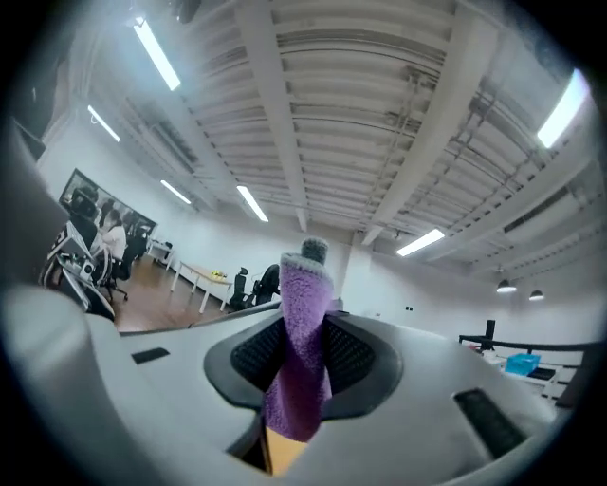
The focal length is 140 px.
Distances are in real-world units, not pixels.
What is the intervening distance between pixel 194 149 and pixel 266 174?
4.631 feet

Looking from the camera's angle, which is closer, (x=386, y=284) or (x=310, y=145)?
(x=310, y=145)

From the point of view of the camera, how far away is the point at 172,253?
4.090 meters

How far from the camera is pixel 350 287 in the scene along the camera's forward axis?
3.013 metres

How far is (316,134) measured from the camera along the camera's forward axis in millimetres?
1576

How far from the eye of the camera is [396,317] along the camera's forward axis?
2.748m

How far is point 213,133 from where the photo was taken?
1.853m

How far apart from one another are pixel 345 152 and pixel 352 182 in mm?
565

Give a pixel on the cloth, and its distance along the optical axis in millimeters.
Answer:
[303,305], 83 millimeters

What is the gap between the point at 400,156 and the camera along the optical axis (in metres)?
1.426

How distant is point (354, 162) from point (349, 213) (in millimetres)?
1279

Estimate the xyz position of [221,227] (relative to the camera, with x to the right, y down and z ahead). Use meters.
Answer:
(-2.655, -0.406, 4.166)

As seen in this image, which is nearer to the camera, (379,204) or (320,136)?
(320,136)

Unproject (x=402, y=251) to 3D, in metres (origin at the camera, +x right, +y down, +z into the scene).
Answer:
(1.801, 0.203, 2.332)

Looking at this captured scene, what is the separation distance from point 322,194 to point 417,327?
378.2cm

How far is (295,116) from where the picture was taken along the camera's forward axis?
1.404 meters

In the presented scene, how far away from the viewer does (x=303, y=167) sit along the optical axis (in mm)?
2187

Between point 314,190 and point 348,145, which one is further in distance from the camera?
point 314,190
